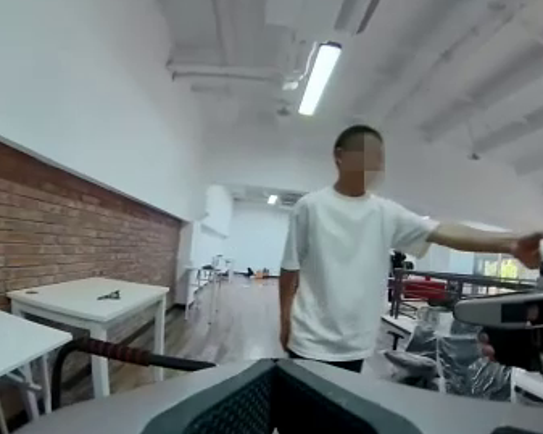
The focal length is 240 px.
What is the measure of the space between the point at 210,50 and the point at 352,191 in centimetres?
241.4

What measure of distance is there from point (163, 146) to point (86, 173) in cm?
117.0

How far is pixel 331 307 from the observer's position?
776 millimetres

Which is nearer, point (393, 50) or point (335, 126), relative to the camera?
point (393, 50)

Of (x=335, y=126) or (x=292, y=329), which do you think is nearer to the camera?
(x=292, y=329)

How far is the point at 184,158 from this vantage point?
9.856 ft

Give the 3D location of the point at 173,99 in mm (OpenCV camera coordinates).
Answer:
(-1020, -1257, 2376)

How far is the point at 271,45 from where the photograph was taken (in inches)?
92.97

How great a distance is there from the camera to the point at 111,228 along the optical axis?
1743 millimetres

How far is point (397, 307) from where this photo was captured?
12.110ft

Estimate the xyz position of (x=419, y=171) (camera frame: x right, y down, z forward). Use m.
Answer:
(2.521, -0.816, 3.819)

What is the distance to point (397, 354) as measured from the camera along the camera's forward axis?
1773 mm

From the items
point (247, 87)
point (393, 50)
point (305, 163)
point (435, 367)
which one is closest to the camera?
point (435, 367)

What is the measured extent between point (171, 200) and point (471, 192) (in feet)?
16.090

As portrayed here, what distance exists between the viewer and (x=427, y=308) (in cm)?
212.0

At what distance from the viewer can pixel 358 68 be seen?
2686 mm

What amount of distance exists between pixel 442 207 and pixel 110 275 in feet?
15.562

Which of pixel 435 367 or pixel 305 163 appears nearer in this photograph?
pixel 435 367

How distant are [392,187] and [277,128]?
2.096 meters

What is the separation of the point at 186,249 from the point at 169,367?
3.276 m

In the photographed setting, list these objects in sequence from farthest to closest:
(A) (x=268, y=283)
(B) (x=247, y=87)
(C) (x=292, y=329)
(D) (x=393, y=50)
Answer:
(A) (x=268, y=283)
(B) (x=247, y=87)
(D) (x=393, y=50)
(C) (x=292, y=329)

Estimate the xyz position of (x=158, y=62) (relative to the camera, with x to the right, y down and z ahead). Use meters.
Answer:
(-0.981, -1.393, 1.895)

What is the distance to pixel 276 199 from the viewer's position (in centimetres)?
535.1
